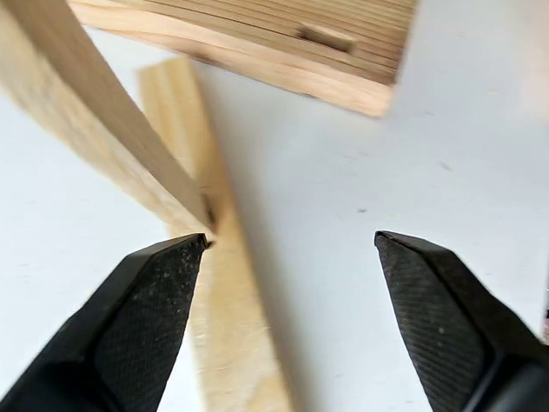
Query: how far away is the point at (349, 173) from the camera in this shot
Result: around 17.1 centimeters
Query: Tell me: the point at (404, 291) or the point at (273, 15), which is nearer the camera?
Result: the point at (404, 291)
Query: Range to the point at (284, 319)?
Result: around 13.2 centimeters
Query: depth of the point at (236, 216)
Result: around 14.9 centimeters
Query: How much distance lies between the point at (353, 103) and the point at (284, 319), point to point?
Result: around 14.2 centimeters
